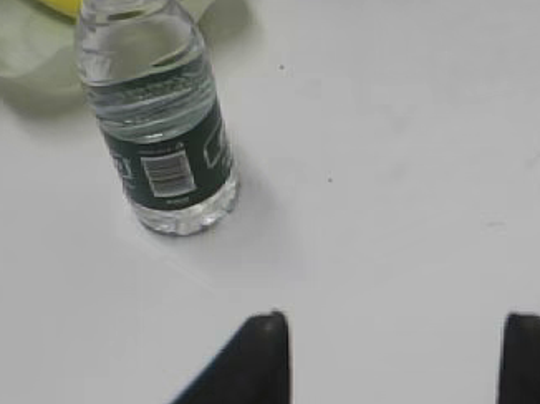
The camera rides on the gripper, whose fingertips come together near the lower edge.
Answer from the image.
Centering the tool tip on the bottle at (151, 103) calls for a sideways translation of 10.4 cm left.
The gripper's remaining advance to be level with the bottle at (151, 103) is 24.7 cm.
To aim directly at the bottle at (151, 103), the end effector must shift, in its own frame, down.
